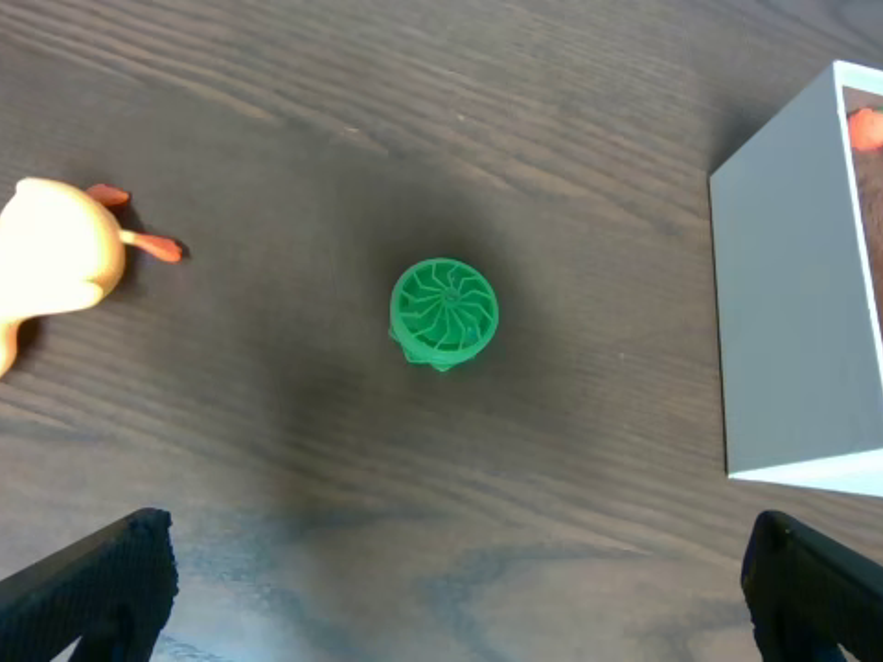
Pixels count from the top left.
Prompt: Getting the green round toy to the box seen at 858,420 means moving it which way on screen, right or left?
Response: right

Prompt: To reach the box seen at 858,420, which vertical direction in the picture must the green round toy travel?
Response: down

